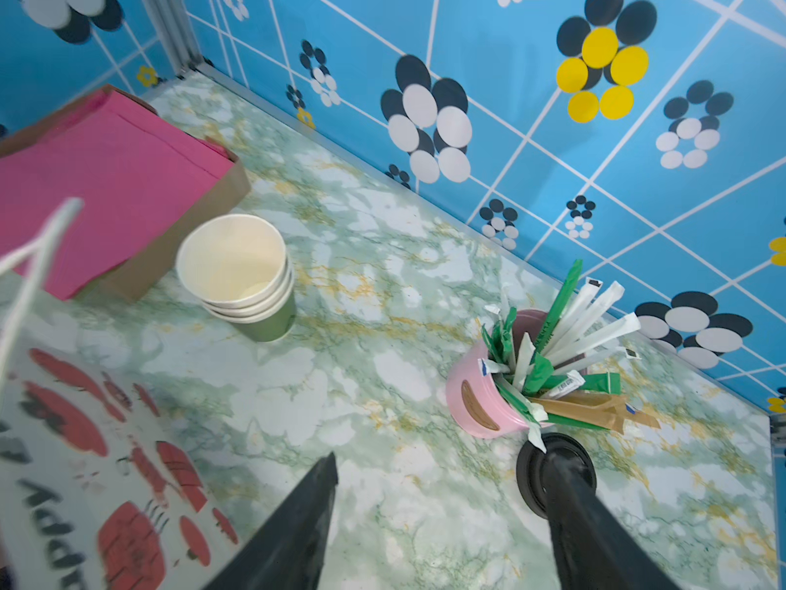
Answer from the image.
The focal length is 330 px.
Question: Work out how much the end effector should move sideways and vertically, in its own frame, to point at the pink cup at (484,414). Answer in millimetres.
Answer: right 51 and down 167

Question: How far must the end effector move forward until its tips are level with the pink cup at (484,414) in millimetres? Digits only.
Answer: 183

